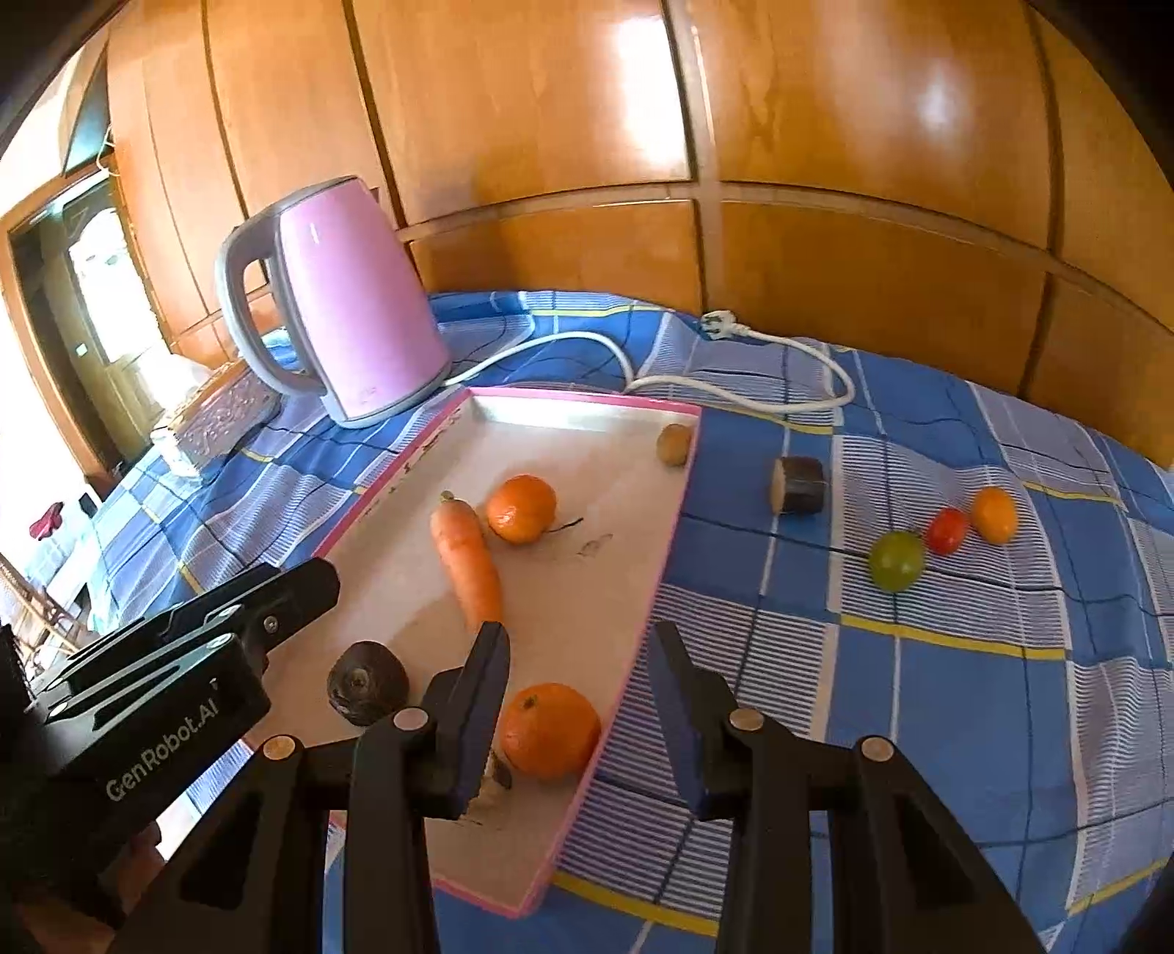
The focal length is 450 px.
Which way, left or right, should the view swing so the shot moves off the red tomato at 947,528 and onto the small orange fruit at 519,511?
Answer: left
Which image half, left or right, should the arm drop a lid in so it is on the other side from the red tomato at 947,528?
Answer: left
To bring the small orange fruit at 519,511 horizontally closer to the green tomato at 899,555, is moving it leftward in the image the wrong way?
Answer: yes
